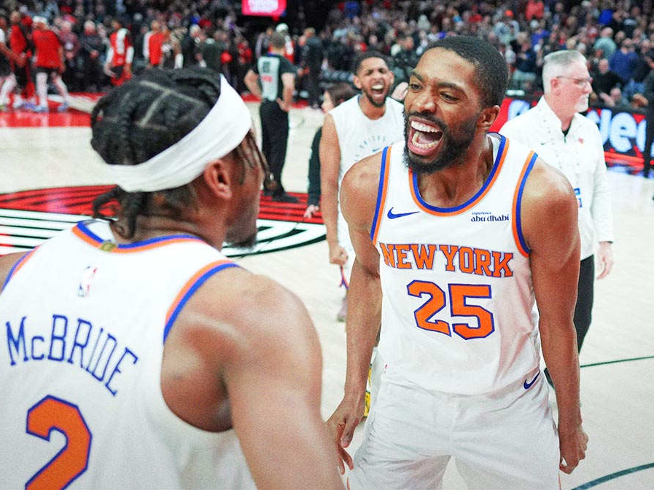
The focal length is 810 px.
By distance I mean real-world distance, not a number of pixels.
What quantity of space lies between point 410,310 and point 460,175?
0.40m

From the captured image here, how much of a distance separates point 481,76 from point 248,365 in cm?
137

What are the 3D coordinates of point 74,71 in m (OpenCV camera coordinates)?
(-6.30, -4.33, 20.19)

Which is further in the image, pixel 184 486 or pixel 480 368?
pixel 480 368

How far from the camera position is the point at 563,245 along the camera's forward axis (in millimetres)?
2124

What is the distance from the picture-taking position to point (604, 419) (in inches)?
159

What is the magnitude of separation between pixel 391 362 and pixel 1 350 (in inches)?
51.7

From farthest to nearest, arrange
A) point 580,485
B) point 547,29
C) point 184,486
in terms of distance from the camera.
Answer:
point 547,29 → point 580,485 → point 184,486

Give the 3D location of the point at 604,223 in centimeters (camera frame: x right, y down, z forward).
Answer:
(132, -10, 388)

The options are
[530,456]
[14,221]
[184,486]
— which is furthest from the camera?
[14,221]

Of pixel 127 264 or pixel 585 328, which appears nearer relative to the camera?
pixel 127 264

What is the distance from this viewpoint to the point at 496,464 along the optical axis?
2199mm

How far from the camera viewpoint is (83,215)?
25.3 feet

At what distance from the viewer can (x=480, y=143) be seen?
7.45ft

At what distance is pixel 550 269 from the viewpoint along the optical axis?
2147mm

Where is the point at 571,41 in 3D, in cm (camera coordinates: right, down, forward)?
(436, -363, 1456)

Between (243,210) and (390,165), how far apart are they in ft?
3.25

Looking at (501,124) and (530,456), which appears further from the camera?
(501,124)

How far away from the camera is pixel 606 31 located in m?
15.7

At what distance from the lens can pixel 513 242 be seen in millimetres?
2143

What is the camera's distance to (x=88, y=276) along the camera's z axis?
1272 mm

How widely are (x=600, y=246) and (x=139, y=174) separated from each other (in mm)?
3089

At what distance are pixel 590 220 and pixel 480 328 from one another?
5.80 feet
